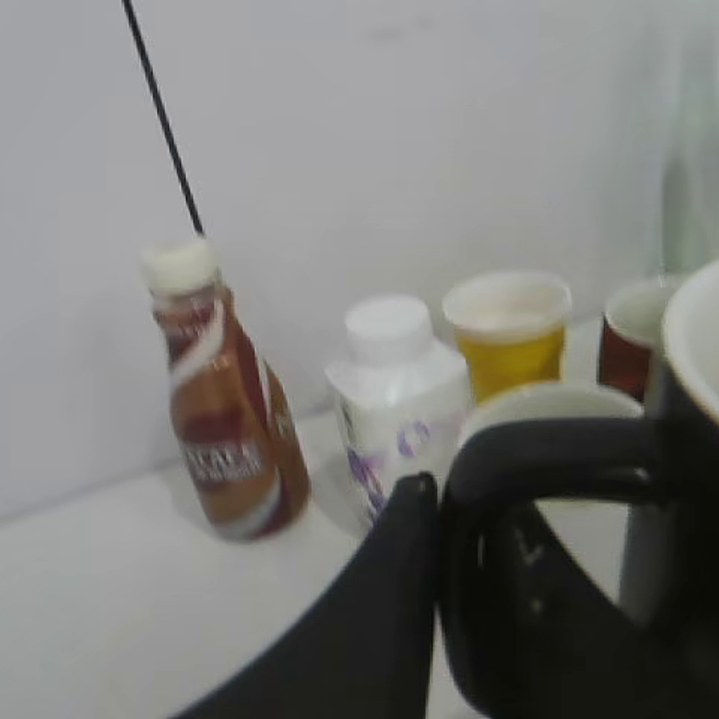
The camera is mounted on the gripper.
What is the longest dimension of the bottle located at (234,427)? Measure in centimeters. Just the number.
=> 15.4
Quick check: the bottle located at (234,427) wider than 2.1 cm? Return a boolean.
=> True
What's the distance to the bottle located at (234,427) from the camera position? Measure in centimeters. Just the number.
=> 35.8
